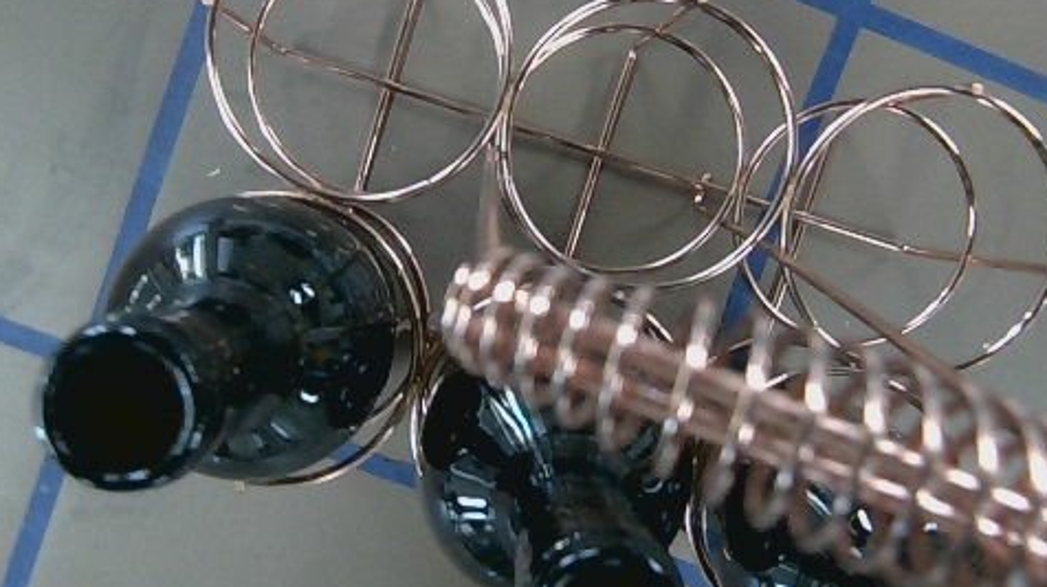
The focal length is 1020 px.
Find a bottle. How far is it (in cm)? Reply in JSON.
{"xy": [258, 337], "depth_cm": 19.8}
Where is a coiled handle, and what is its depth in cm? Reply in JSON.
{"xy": [1001, 517], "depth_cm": 10.7}
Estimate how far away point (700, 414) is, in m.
0.106
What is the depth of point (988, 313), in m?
0.420
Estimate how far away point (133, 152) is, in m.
0.401
